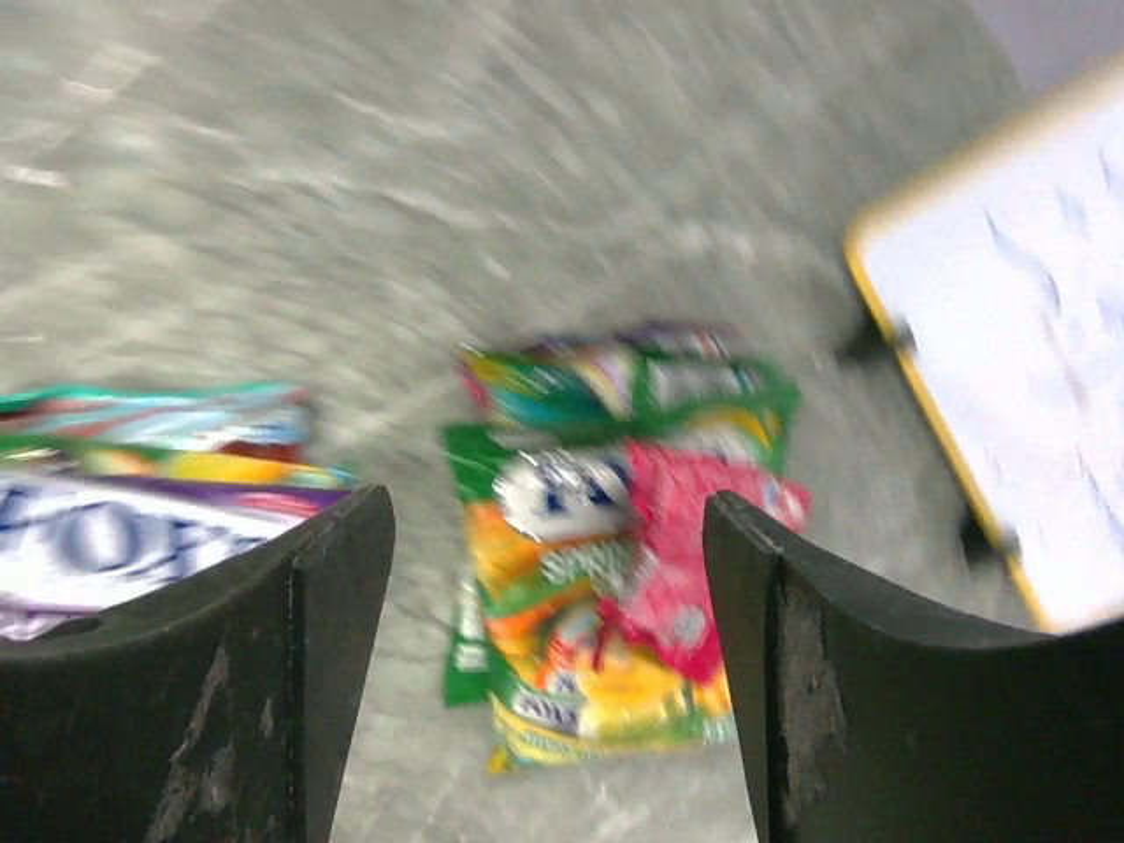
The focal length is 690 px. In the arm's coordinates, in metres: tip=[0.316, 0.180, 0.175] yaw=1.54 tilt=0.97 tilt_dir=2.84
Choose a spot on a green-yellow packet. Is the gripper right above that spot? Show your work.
Green-yellow packet: pixel (589, 599)
Where the gripper would land: (449, 470)
Offset right in the picture ≈ 0.049 m
Offset up in the picture ≈ -0.047 m
Picture right, in the arm's axes = (cos(yaw), sin(yaw)) = (cos(1.54), sin(1.54)) = (0.031, 1.000)
Picture up, in the arm's axes = (-sin(yaw), cos(yaw)) = (-1.000, 0.031)
Move = offset right * picture right + offset up * picture up = 0.049 * (0.031, 1.000) + (-0.047) * (-1.000, 0.031) = (0.049, 0.048) m
New position = tip + move = (0.316, 0.180) + (0.049, 0.048) = (0.365, 0.228) m
Distance to move = sqrt(0.049^2 + 0.048^2) = 0.069 m
Lined up (within 0.02 m)? 0.069 >= 0.02, so no
